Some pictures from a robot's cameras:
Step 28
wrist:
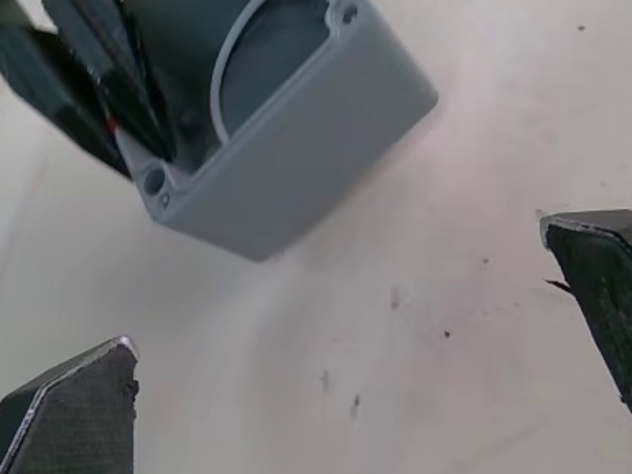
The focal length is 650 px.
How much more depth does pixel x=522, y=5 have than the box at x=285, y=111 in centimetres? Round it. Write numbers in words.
Five centimetres
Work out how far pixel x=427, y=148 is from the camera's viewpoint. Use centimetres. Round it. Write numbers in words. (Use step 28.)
Nineteen centimetres
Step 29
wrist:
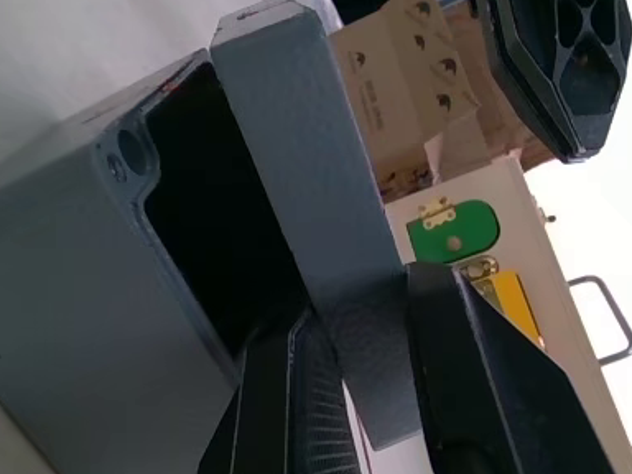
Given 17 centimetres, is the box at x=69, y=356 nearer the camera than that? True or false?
True
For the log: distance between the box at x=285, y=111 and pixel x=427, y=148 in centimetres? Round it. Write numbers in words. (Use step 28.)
Six centimetres
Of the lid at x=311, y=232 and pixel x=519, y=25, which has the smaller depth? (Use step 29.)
The lid at x=311, y=232
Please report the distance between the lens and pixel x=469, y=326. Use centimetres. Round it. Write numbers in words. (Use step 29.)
Seven centimetres
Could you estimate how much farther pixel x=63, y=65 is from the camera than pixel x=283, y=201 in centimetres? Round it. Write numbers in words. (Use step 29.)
Eight centimetres
